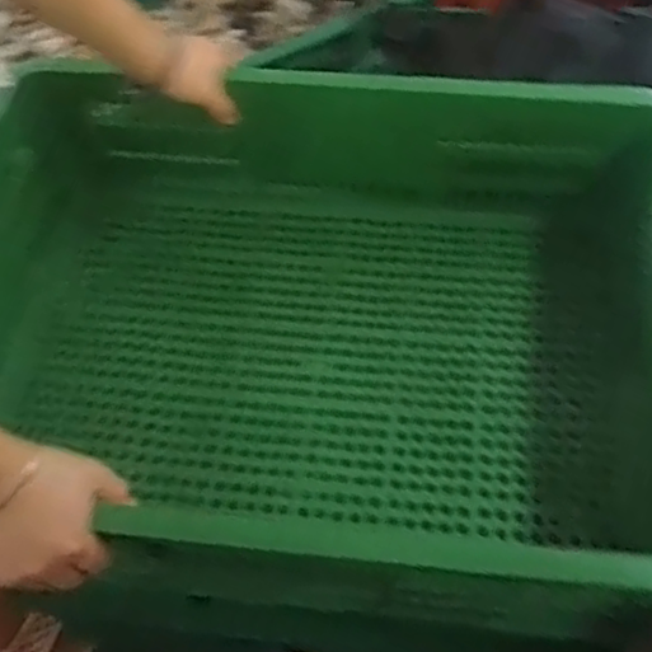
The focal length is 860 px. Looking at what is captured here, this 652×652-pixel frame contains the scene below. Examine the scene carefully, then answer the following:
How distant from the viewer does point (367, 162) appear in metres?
0.906

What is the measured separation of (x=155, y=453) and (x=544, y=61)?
1.726 feet

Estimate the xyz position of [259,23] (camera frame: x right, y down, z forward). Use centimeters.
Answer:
(-8.6, -39.2, 107.7)

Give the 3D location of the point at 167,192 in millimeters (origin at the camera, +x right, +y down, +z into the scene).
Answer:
(-169, -145, 917)

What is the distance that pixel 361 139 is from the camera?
89.4cm

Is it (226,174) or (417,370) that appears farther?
(226,174)

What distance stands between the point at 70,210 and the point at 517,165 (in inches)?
17.99

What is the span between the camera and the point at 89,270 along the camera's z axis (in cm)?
89.1

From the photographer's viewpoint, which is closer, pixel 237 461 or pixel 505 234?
pixel 237 461

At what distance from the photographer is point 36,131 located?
0.840 m

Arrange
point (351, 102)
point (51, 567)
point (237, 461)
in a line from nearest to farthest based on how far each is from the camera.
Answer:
point (51, 567)
point (237, 461)
point (351, 102)

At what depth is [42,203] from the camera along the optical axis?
2.849 feet

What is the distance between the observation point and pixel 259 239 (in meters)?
0.908

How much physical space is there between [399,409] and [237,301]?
19.7cm

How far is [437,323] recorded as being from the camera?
0.836m

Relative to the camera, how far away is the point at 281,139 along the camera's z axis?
2.976 ft

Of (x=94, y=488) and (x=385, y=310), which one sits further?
(x=385, y=310)

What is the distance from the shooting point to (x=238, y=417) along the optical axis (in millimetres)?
811

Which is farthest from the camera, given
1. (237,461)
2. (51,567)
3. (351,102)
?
(351,102)

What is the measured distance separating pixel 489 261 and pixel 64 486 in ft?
1.537

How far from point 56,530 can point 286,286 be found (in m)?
0.368

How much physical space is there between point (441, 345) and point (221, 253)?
248 millimetres

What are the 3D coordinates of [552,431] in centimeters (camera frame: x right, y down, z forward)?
(19.8, 8.9, 76.8)
